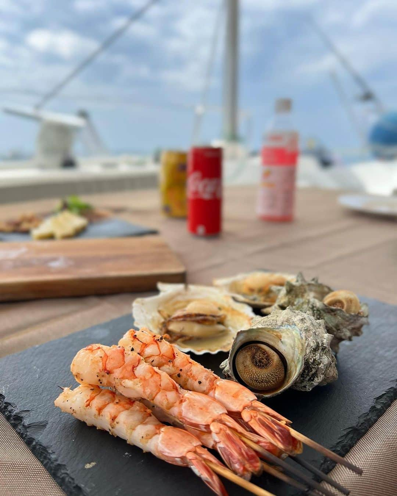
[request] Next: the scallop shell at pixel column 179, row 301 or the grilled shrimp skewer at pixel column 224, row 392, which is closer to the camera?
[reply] grilled shrimp skewer
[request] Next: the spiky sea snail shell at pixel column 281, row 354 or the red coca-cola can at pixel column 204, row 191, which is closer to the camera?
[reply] spiky sea snail shell
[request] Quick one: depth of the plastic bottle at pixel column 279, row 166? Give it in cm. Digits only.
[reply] 91.7
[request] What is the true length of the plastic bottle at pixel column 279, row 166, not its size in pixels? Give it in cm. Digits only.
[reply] 19.6
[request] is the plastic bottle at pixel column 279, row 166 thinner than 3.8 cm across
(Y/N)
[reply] N
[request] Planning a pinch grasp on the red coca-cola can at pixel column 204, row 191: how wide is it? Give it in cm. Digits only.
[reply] 4.7
